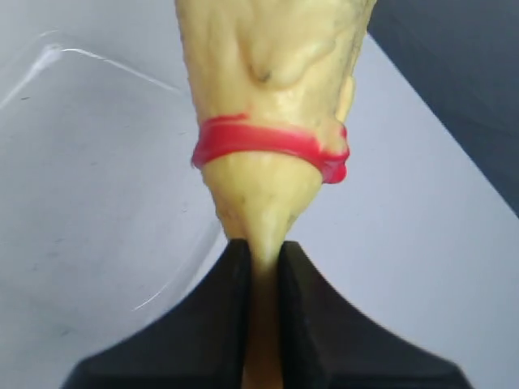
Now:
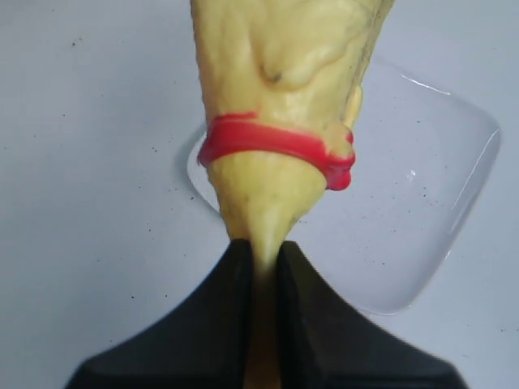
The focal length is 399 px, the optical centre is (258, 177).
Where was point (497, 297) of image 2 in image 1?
hidden
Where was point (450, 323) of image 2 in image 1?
hidden
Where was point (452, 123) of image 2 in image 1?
hidden
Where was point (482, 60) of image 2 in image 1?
hidden
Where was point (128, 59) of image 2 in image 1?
out of view
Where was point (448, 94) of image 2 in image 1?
hidden
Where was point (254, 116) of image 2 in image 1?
moved
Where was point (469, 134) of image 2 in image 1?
hidden
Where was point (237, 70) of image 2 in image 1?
moved
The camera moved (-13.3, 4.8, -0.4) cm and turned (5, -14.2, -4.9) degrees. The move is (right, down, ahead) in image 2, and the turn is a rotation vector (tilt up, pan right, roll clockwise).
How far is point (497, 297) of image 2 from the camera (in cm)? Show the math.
Same point in image 1: hidden, so can't triangulate
Depth ~ 33.8 cm
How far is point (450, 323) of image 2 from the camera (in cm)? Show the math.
Same point in image 1: hidden, so can't triangulate
Depth ~ 33.0 cm
